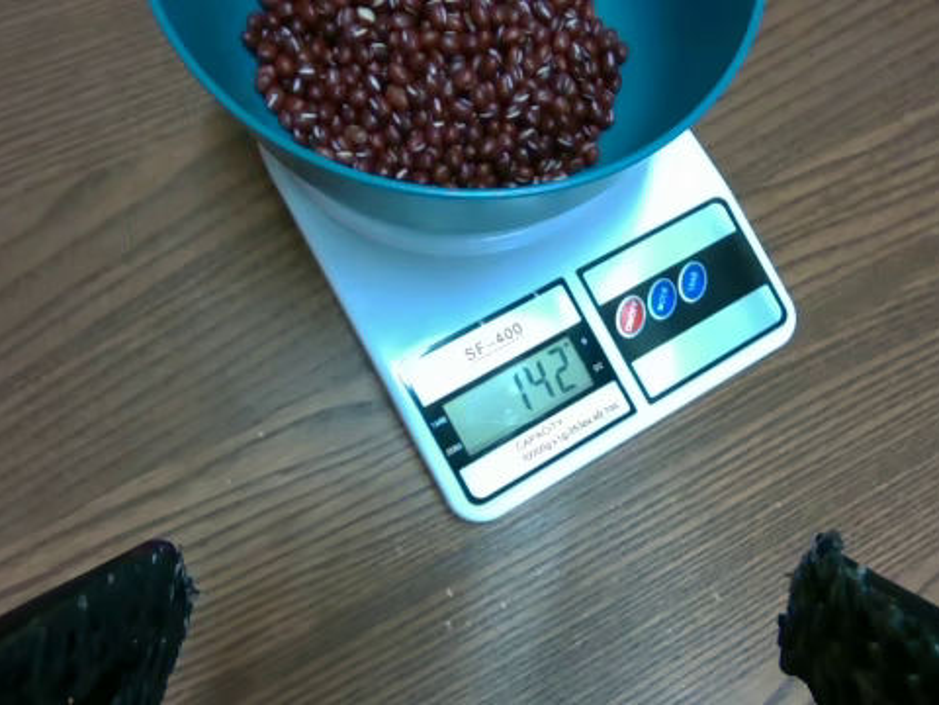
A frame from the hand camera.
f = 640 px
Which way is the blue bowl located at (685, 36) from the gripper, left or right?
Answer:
right
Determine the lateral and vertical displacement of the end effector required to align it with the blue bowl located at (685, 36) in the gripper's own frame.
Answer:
right: 6.0 centimetres / up: 7.5 centimetres
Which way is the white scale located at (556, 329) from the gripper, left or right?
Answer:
right
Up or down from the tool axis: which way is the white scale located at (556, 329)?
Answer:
down
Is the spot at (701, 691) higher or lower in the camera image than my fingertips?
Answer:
lower
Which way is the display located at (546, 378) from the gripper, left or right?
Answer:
right
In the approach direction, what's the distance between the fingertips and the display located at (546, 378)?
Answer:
12.8 centimetres
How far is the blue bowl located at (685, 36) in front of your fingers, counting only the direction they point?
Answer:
15.8 centimetres
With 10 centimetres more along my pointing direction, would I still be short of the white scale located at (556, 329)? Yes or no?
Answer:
yes
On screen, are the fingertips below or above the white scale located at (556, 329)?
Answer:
below
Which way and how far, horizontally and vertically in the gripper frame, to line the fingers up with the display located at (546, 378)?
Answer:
right: 1.7 centimetres / down: 3.5 centimetres
